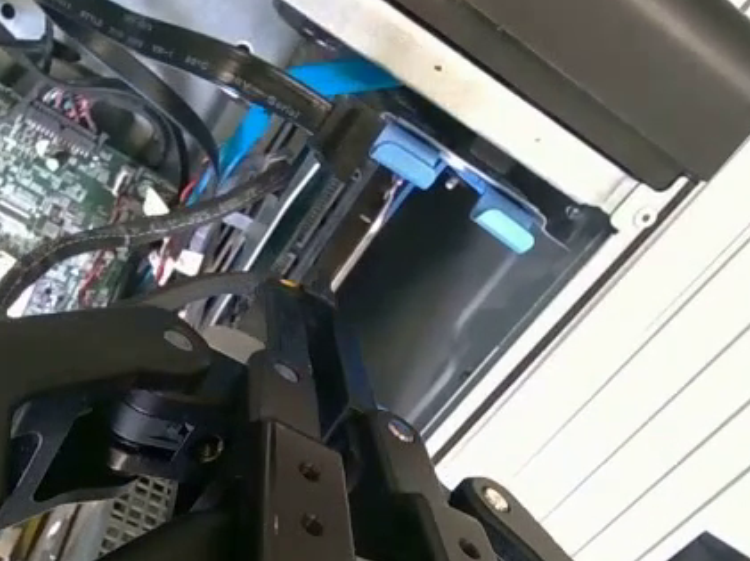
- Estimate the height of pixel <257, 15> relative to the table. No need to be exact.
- 0.09 m
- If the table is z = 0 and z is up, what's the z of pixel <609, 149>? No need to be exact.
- 0.16 m
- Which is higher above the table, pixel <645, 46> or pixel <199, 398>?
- pixel <199, 398>
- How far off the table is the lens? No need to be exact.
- 0.32 m
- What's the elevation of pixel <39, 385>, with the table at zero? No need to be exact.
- 0.25 m
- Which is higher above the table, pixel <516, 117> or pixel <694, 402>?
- pixel <516, 117>
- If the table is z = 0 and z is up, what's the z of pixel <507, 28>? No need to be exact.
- 0.16 m
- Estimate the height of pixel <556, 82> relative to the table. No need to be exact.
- 0.16 m
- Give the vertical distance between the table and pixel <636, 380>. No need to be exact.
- 0.00 m
